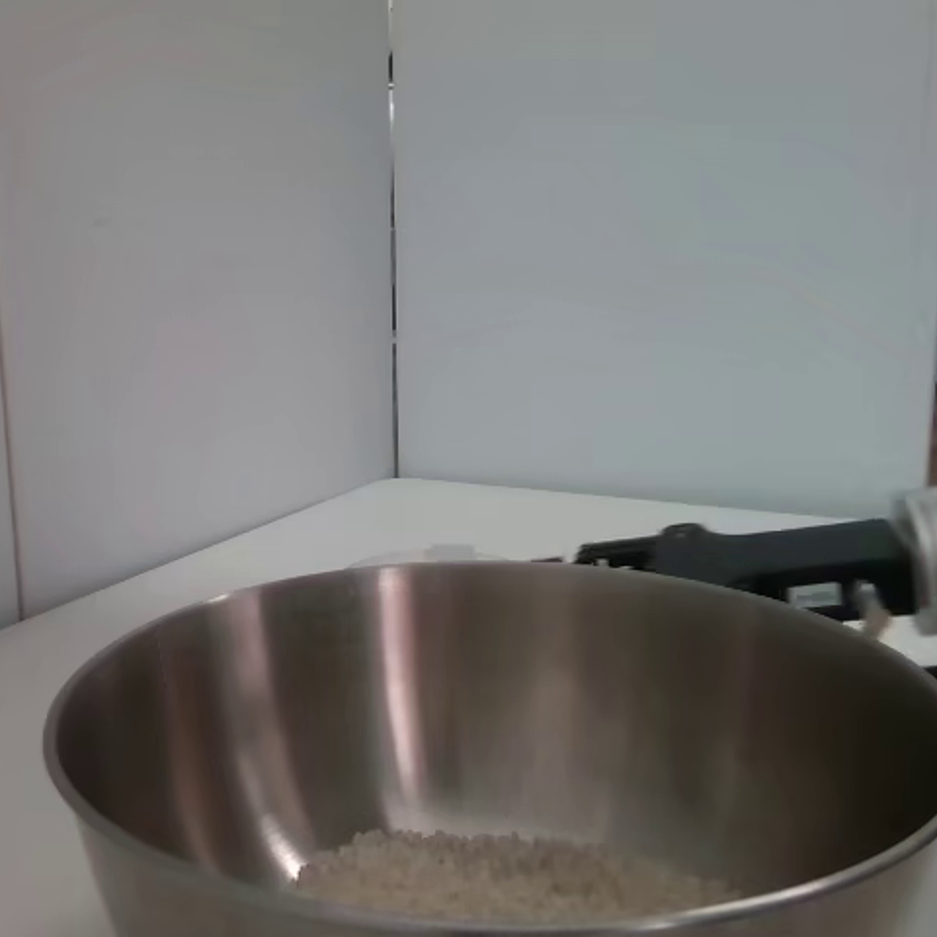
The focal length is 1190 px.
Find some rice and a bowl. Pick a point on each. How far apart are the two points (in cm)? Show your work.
Rice: pixel (516, 875), depth ≈ 37.6 cm
Bowl: pixel (512, 754), depth ≈ 40.4 cm
Gap across the image ≈ 3.1 cm
Depth gap = 40.4 - 37.6 = 2.8 cm
Straight-line distance = sqrt(gap across the image^2 + depth gap^2) = sqrt(3.1^2 + 2.8^2) = 4.2 cm
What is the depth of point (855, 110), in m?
0.77
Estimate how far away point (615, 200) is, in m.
0.85
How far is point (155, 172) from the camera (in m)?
0.69
